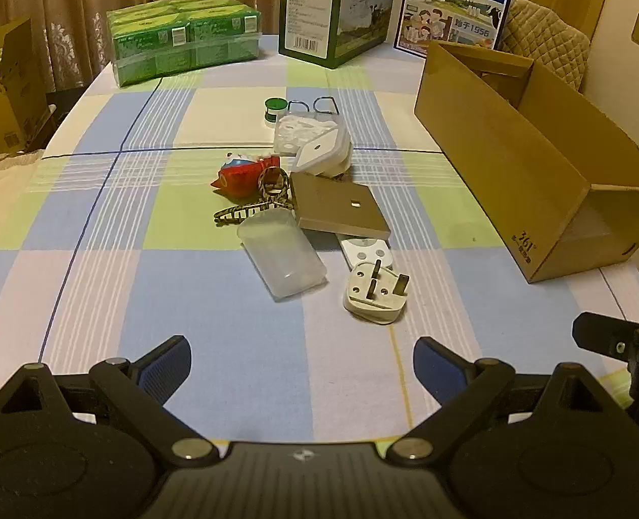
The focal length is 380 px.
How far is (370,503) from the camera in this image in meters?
0.049

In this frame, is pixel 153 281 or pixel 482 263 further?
pixel 482 263

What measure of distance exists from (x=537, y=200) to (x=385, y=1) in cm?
60.6

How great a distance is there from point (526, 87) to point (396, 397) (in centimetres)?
56.1

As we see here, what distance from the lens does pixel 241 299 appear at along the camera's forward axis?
305 millimetres

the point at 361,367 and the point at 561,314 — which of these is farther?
the point at 561,314

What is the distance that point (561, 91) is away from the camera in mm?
454

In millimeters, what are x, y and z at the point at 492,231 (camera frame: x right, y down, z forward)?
(195, -30, 393)

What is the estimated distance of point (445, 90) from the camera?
1.460 ft

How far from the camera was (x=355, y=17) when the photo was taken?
23.30 inches

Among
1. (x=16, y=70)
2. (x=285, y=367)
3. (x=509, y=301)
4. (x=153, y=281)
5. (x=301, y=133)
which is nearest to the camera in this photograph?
(x=285, y=367)

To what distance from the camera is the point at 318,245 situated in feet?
1.157

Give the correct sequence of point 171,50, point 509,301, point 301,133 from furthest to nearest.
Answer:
point 171,50, point 301,133, point 509,301

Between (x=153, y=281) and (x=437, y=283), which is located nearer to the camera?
(x=153, y=281)

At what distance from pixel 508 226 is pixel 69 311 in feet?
1.441

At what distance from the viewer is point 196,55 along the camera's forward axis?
55.7cm

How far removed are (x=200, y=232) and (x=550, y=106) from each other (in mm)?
551

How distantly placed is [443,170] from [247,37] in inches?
16.52

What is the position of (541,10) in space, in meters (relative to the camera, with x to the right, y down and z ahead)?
(0.562, -0.609, 0.662)

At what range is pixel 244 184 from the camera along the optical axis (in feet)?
1.184

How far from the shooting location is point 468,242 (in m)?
0.378

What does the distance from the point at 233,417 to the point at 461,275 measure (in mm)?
242

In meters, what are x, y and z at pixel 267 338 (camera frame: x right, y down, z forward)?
(-0.039, 0.061, 0.285)
